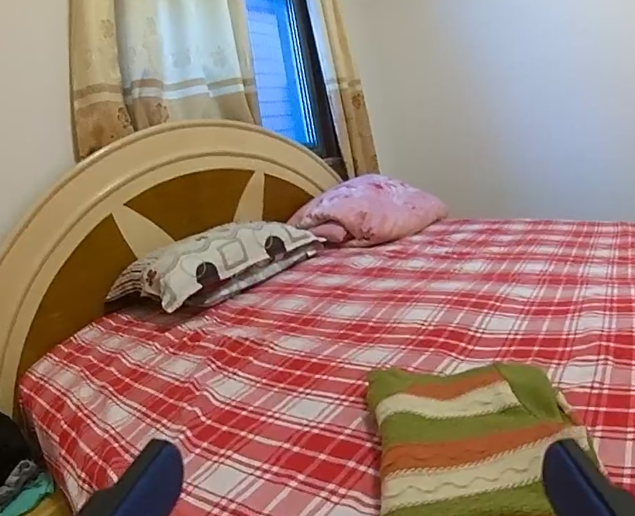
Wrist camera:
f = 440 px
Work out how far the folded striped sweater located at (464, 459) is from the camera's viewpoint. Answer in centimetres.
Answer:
35.5cm
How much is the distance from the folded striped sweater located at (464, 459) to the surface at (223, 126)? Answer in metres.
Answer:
1.490m
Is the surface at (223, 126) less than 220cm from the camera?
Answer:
Yes
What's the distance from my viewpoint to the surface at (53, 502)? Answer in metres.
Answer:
0.731m
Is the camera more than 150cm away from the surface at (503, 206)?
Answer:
Yes
